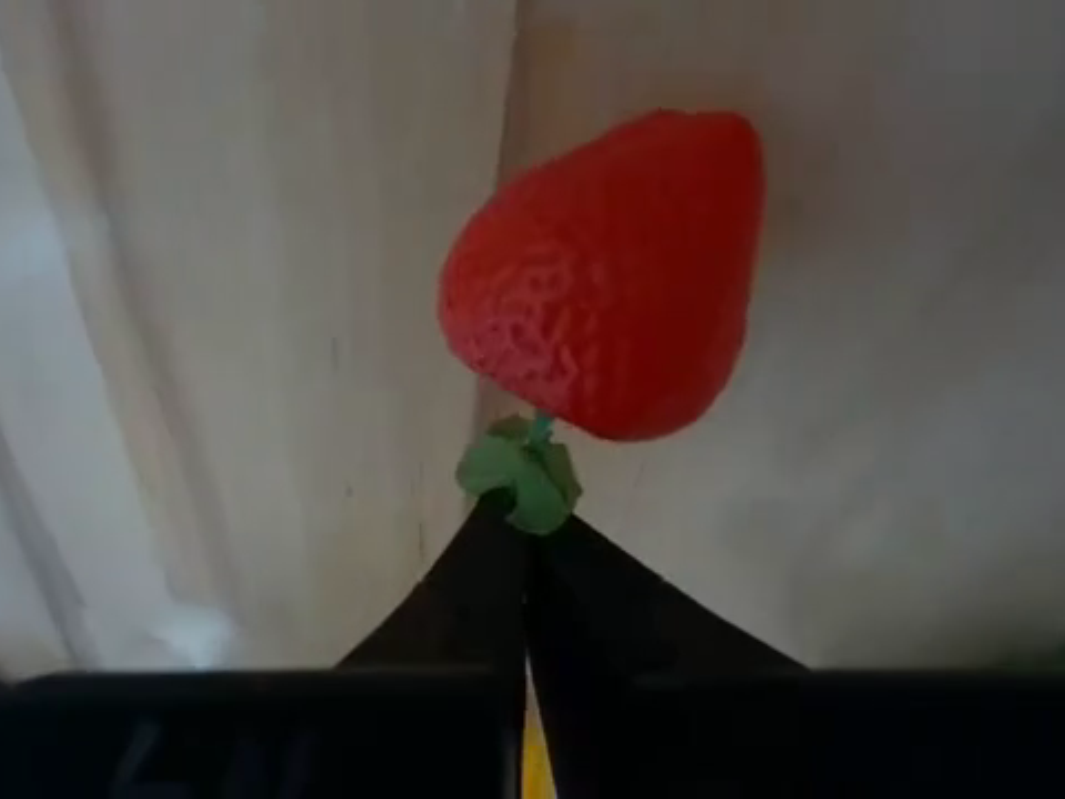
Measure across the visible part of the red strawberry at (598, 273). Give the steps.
True span ≈ 3.8 cm
Edges: (574, 425), (622, 123)
Span in pixels = √((622 − 574)² + (425 − 123)²) = 306 px
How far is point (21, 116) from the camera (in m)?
0.133
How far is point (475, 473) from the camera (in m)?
0.102
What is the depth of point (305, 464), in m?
0.167
